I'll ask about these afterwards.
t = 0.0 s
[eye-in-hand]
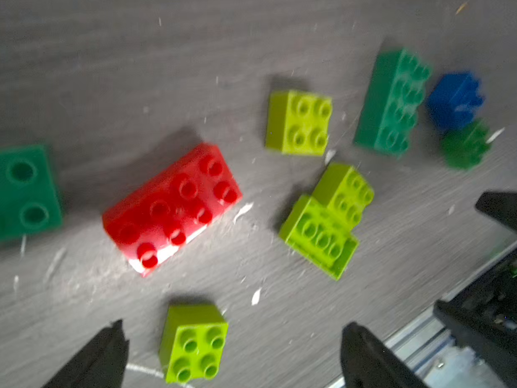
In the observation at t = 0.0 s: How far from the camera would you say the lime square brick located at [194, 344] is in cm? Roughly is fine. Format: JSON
{"result_cm": 15}

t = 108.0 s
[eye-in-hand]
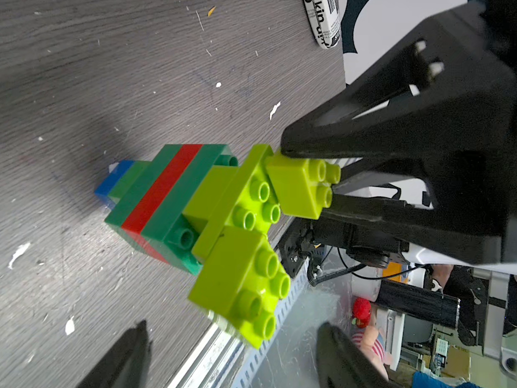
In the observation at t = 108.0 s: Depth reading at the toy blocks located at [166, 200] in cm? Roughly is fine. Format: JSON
{"result_cm": 15}

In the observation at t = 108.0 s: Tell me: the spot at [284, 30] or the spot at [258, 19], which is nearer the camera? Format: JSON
{"result": "spot at [258, 19]"}

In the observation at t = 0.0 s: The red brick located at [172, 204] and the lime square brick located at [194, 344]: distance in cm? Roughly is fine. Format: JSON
{"result_cm": 8}

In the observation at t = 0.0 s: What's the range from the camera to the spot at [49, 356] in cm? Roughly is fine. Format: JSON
{"result_cm": 13}

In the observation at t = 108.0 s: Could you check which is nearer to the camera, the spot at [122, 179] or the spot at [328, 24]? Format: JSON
{"result": "spot at [122, 179]"}

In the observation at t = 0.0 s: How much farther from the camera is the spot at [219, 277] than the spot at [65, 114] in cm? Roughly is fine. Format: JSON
{"result_cm": 6}

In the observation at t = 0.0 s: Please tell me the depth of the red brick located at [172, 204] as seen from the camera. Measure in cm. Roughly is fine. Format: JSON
{"result_cm": 13}

